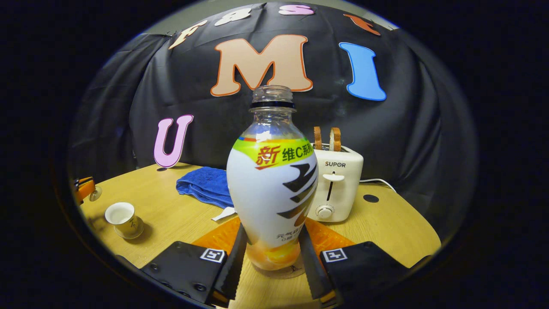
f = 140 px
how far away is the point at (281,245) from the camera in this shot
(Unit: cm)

8.8 centimeters

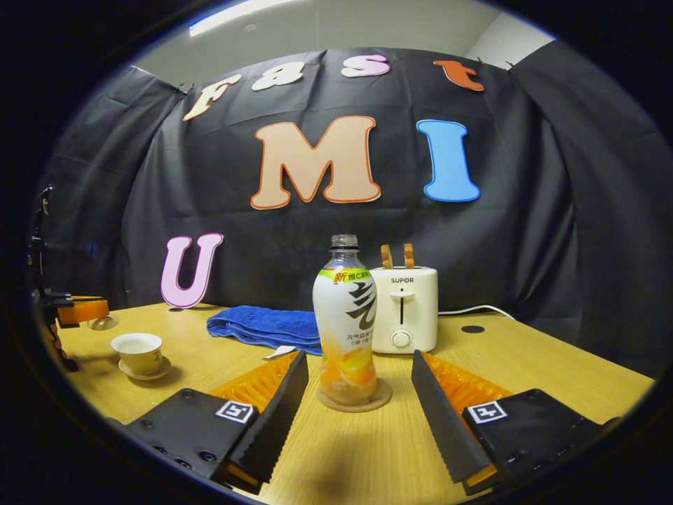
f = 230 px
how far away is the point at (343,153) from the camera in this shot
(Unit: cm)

63.4 centimeters

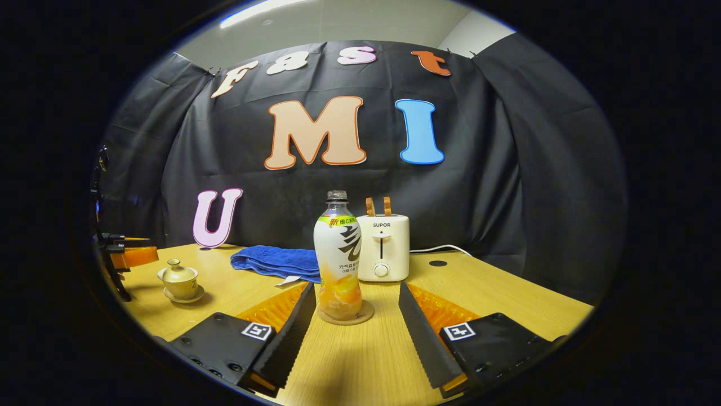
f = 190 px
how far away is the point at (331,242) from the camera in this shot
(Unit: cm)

21.6 centimeters

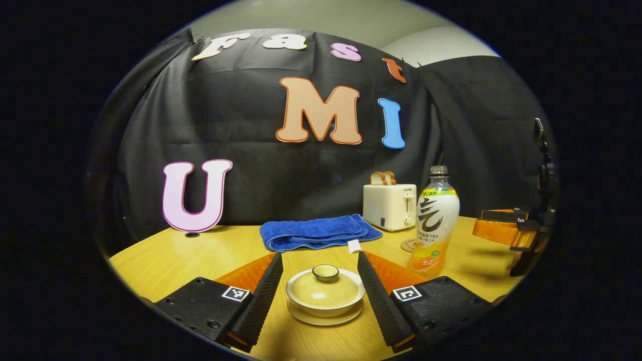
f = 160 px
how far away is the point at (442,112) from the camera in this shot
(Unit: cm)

104.6 centimeters

